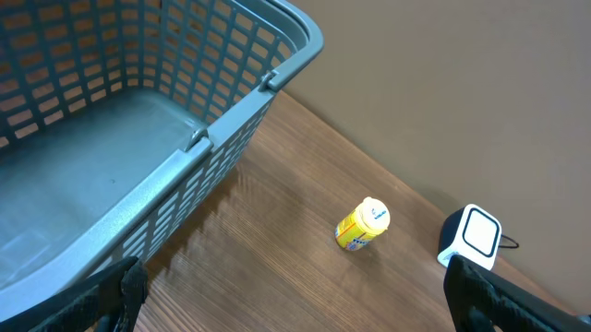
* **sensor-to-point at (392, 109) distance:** 64.9cm
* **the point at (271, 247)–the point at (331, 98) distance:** 38.9cm
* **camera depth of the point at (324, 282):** 47.6cm
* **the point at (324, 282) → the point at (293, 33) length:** 36.9cm
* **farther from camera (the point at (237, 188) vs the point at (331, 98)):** the point at (331, 98)
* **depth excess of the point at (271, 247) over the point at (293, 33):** 10.5cm
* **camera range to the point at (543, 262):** 65.7cm
